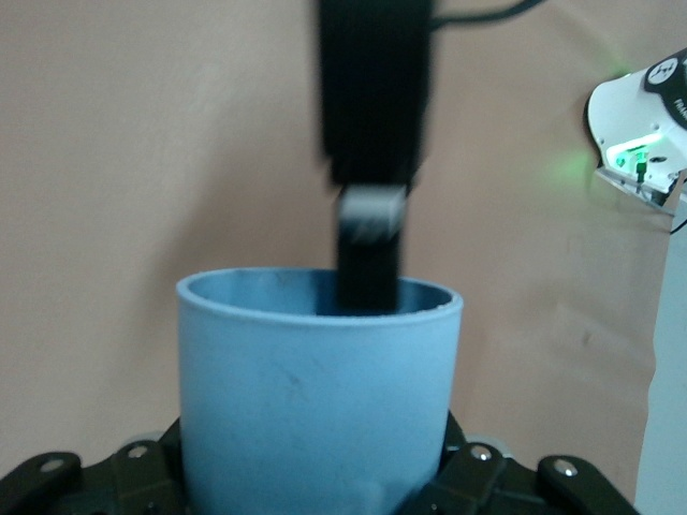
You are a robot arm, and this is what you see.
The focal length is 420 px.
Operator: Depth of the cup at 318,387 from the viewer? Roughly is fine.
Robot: approximately 9 centimeters
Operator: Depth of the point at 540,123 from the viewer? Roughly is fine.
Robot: approximately 66 centimeters
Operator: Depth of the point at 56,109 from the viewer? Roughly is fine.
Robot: approximately 42 centimeters
